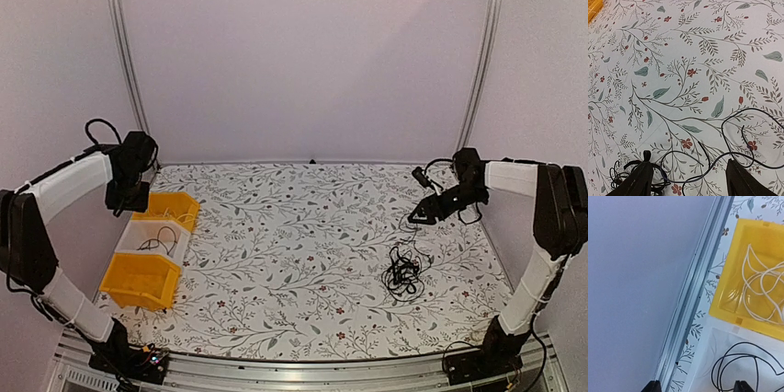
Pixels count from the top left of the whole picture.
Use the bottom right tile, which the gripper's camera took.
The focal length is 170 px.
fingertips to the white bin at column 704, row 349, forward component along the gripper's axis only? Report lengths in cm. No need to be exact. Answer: 8 centimetres.
